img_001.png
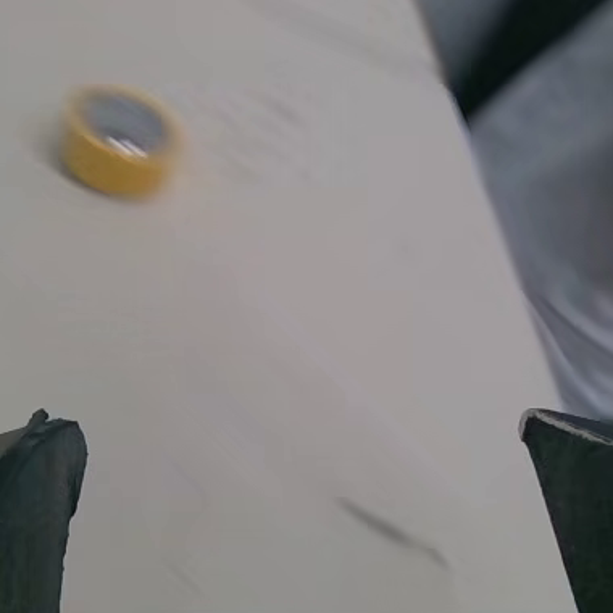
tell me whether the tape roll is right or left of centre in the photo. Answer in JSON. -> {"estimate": "left"}
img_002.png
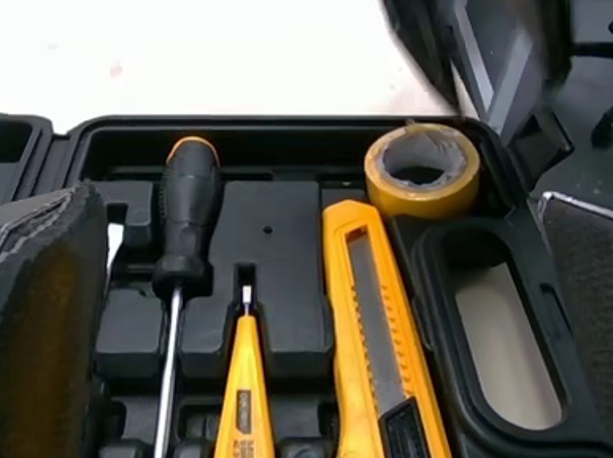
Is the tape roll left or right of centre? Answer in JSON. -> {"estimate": "right"}
